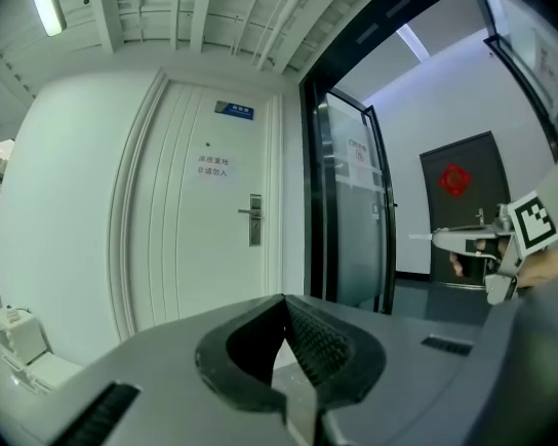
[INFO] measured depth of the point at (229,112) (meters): 1.01
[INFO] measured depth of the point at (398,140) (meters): 3.16
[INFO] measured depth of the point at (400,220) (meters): 3.29
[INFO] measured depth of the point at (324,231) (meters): 1.00
